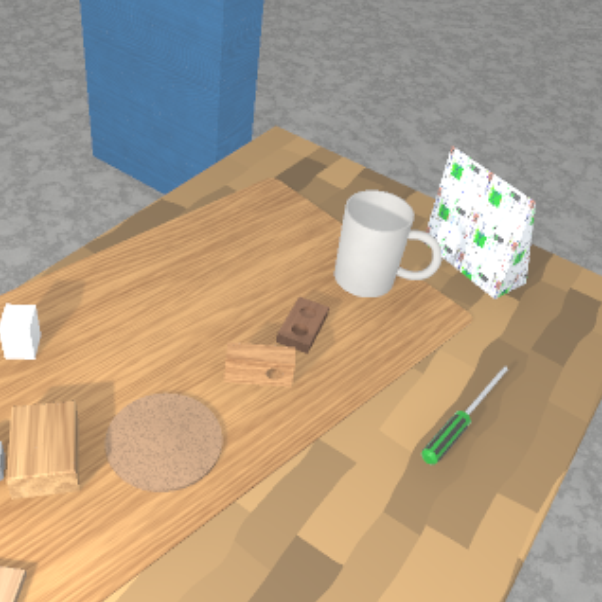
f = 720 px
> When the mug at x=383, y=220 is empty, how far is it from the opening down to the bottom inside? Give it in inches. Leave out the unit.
3
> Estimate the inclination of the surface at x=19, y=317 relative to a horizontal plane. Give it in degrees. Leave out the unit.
1
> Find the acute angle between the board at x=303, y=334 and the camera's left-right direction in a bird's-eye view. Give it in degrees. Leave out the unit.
69
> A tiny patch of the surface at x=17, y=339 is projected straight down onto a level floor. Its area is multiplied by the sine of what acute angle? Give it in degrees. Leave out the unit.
0
